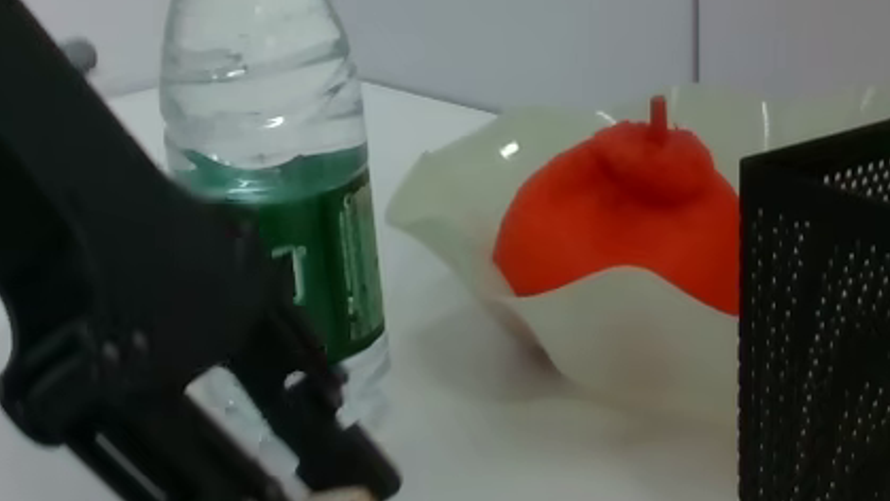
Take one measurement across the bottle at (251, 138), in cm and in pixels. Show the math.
Actual size: about 5.9 cm
Edge pixels: (166, 148), (364, 125)
Size in the image = sqrt((364 - 166)^2 + (148 - 125)^2) = 199 px
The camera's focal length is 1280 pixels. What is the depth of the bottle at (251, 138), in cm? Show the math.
Distance = focal length * actual size / size in the image = 1280 * 5.9 / 199 = 37.9 cm
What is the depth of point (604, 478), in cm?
36.6
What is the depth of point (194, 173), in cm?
37.2
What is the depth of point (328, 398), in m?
0.309
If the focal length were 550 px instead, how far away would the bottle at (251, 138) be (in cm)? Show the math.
Distance = focal length * actual size / size in the image = 550 * 5.9 / 199 = 16.3 cm
